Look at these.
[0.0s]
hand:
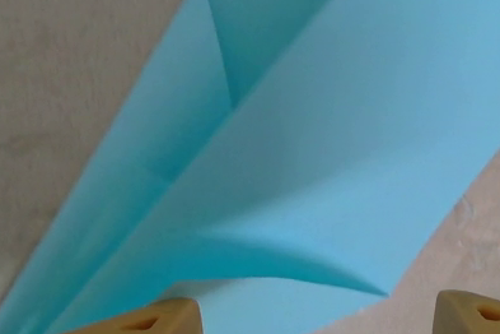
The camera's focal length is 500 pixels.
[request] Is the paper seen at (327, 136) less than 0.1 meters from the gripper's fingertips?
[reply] Yep.
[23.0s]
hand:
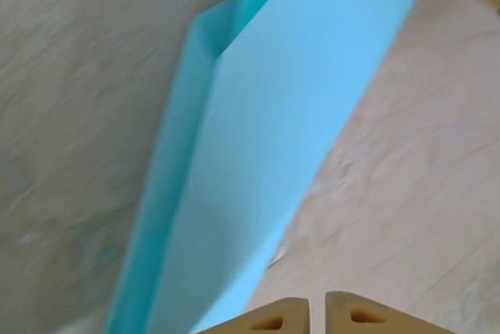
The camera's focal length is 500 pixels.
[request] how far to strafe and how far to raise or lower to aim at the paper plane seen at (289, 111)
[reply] Correction is 0.006 meters to the left and 0.024 meters up.
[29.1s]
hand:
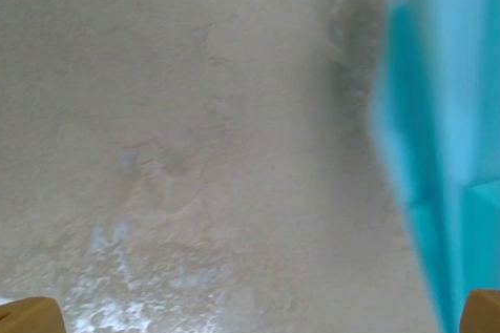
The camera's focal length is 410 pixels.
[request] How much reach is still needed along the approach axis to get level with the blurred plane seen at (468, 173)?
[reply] 0.092 meters or so.
